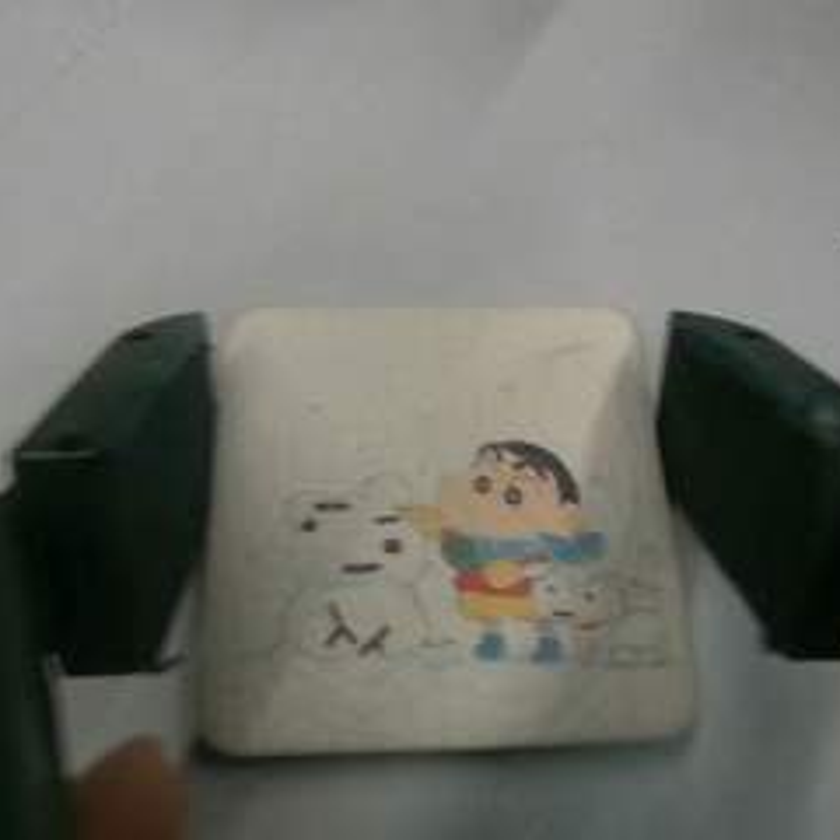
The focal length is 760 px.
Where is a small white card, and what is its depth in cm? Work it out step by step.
Location: (442, 614)
Edges: (211, 532), (670, 532)
Size in the image = 670 - 211 = 459 px
Real size ~ 5.5 cm
Depth = focal length * real size / size in the image = 760 * 5.5 / 459 = 9.1 cm
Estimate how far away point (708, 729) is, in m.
0.090
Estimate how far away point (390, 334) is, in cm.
9.9
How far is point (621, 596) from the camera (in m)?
0.092
